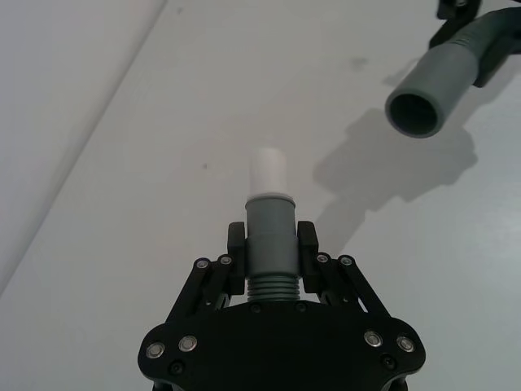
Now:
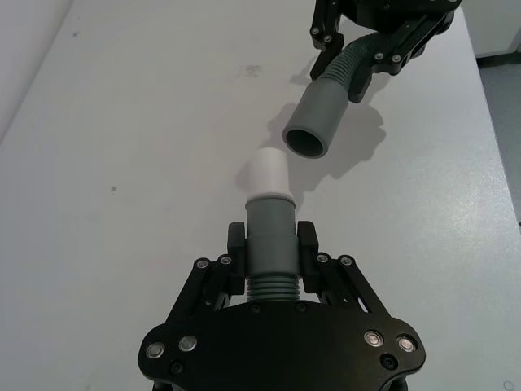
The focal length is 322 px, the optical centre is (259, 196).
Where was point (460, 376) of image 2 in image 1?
out of view
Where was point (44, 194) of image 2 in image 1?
[154, 161]
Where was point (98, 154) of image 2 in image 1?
[207, 129]
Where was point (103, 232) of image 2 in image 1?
[207, 207]
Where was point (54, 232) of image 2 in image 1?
[162, 199]
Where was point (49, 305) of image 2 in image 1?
[154, 268]
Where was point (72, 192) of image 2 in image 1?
[180, 163]
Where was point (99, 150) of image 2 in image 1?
[208, 125]
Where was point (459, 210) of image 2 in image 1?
out of view
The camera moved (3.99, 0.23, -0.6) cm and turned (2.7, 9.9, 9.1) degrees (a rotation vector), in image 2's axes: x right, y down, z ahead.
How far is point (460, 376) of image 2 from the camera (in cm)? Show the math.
Same point in image 1: out of view, so can't triangulate
Estimated depth ≈ 17.9 cm
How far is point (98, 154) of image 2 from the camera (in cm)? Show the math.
Same point in image 1: (207, 129)
Lens distortion: small
Corrected for the turn = (207, 129) rotated by (-2.7, -9.9, -9.1) degrees = (139, 156)
Disparity in x = 139 − 98 = 41 px
Pixels from centre = 139 − 259 = -120 px
Depth = (focal length × move right − pixels from centre × move ahead) ÷ disparity = (322 × 3.99 − (-120) × (-0.6)) ÷ 41 = (1284.78 − 72) ÷ 41 = 1212.78 ÷ 41 = 29.6 cm
